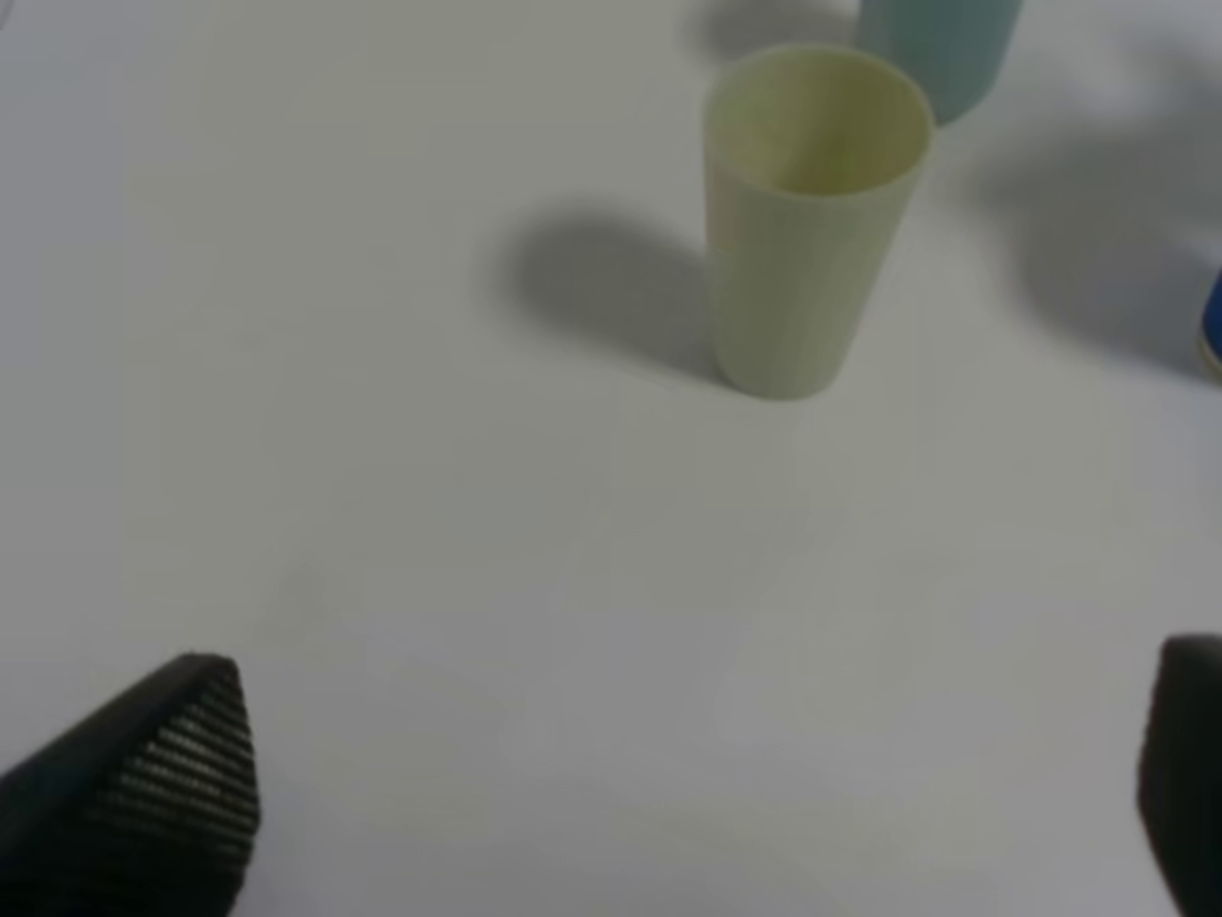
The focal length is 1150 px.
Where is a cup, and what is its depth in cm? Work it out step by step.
Location: (816, 132)
Endpoints: (721, 367), (848, 50)
Span in pixels = √((848 - 721)² + (367 - 50)²) = 341 px
Actual span ≈ 10.4 cm
Distance from the camera = focal length × actual span / span in pixels = 1150 × 10.4 / 341 = 35.1 cm
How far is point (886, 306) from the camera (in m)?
0.40
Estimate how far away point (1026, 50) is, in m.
0.49
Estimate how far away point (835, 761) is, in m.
0.30
